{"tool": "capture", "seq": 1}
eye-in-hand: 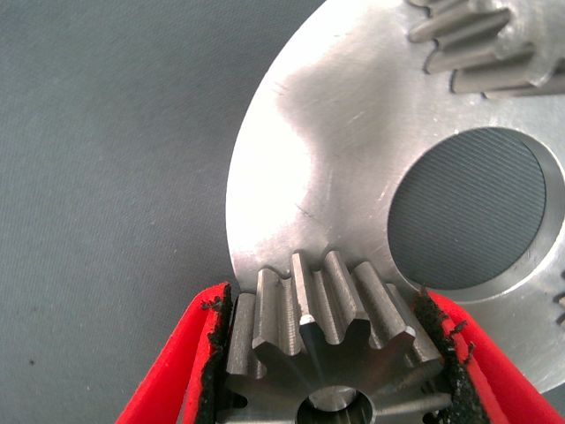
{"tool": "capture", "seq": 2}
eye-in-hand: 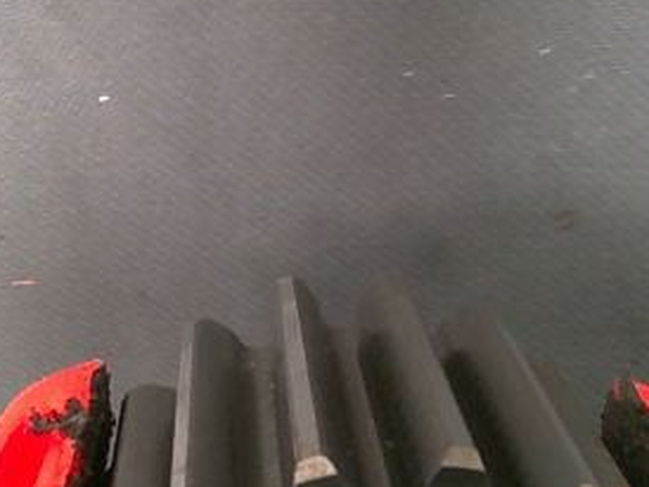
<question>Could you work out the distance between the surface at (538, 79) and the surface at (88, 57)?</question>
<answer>approx. 58 mm</answer>
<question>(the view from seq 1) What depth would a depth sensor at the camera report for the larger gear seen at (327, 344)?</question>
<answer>approx. 68 mm</answer>
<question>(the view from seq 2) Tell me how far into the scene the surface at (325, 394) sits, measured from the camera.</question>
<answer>approx. 76 mm</answer>
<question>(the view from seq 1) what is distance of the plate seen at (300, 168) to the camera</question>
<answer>approx. 90 mm</answer>
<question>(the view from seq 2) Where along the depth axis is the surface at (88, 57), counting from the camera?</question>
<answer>approx. 115 mm</answer>
